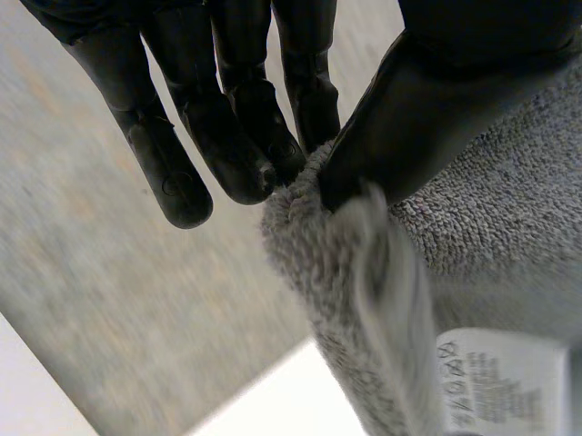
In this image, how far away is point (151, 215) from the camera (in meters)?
0.584

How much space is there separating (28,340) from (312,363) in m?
0.436

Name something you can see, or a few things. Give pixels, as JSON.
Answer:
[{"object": "white care label", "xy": [495, 381]}, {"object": "towel", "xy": [473, 263]}]

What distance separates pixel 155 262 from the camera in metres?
0.586

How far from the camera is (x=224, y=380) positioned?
617 mm

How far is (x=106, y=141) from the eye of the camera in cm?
56.6

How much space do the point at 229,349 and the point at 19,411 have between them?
29.3 cm

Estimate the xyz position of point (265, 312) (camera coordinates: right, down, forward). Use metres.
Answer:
(-0.048, 0.165, 0.638)

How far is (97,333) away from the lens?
0.560 m

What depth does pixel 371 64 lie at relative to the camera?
703 mm

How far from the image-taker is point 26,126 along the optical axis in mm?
534

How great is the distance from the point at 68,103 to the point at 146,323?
371 millimetres

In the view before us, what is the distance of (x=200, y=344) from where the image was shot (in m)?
0.606

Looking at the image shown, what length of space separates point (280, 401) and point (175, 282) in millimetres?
251

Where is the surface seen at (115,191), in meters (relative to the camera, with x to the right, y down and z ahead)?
(-0.283, -0.048, 0.569)

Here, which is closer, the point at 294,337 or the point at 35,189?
the point at 35,189
